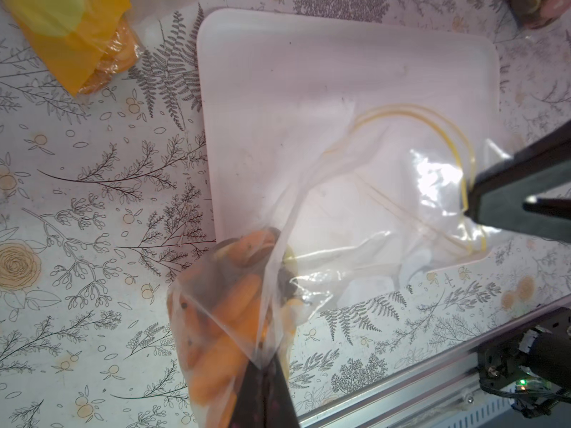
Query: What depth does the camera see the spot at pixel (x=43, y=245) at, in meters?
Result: About 0.186 m from the camera.
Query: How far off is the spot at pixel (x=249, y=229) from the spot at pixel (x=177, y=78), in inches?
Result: 5.9 in or so.
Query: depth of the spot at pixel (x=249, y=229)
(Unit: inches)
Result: 9.5 in, roughly.
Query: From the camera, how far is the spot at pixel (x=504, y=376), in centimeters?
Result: That's 36.6 cm.
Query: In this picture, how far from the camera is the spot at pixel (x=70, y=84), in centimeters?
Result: Roughly 17.8 cm.
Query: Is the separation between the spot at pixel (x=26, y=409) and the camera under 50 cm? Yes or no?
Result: Yes.
